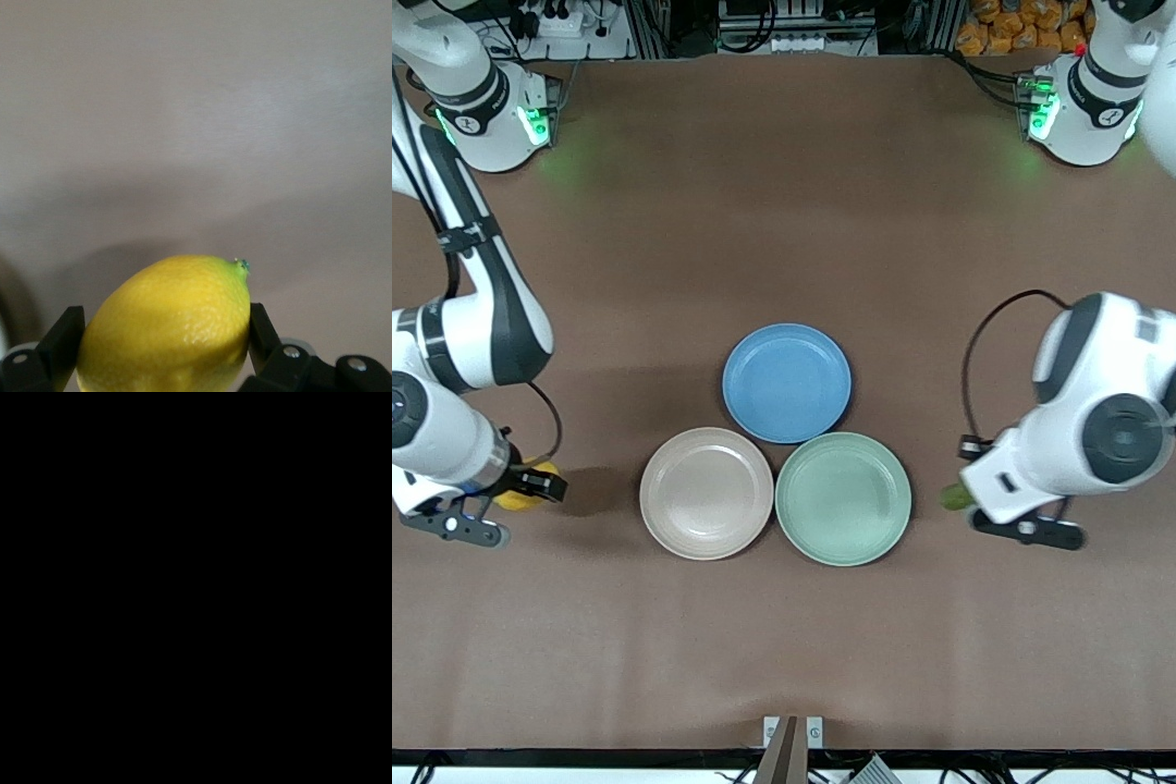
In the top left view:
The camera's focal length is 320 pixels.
depth to the lemon seen at (167, 326): 114 mm.
measured depth of the point at (72, 283): 246 mm.
larger camera distance the point at (146, 368) or the point at (358, 102): The point at (358, 102).
spatial distance the lemon seen at (167, 326) to the point at (146, 368): 15 mm.
